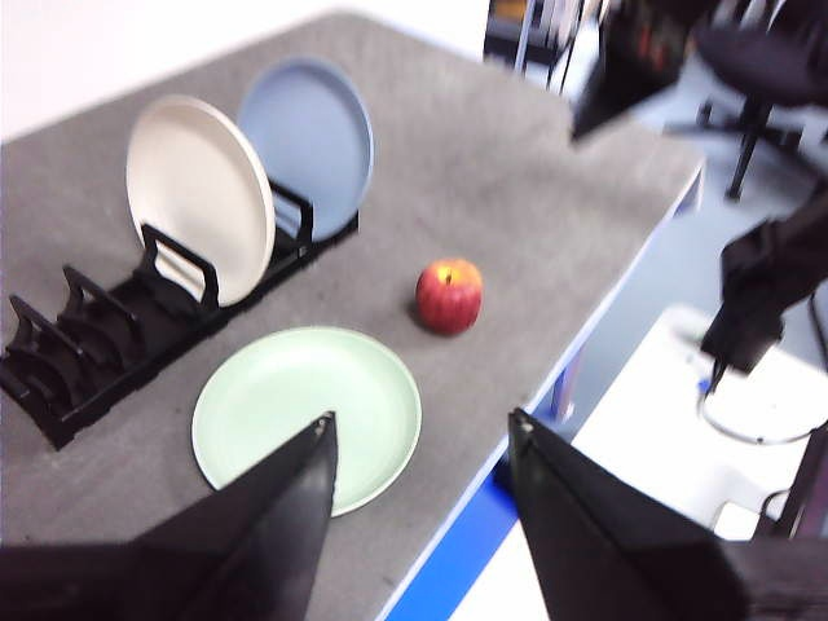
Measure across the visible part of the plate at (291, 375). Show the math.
True span ≈ 19.7 cm
Opposite edges: (202, 390), (415, 440)
Span in the image = sqrt((415 - 202)^2 + (440 - 390)^2) = 219 px
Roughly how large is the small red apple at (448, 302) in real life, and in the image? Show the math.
True span ≈ 7.9 cm
Opposite edges: (448, 259), (448, 334)
Span in the image = 334 - 259 = 75 px
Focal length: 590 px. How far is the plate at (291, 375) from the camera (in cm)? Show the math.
Distance from the camera = focal length * true span / span in the image = 590 * 19.7 / 219 = 53.1 cm
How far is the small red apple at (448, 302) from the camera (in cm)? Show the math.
Distance from the camera = focal length * true span / span in the image = 590 * 7.9 / 75 = 62.1 cm
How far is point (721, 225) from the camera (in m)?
2.159
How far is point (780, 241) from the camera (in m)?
0.530
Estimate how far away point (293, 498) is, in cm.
9.8
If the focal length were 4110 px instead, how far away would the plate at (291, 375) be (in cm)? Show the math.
Distance from the camera = focal length * true span / span in the image = 4110 * 19.7 / 219 = 369.7 cm
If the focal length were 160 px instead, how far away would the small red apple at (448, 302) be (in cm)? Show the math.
Distance from the camera = focal length * true span / span in the image = 160 * 7.9 / 75 = 16.9 cm
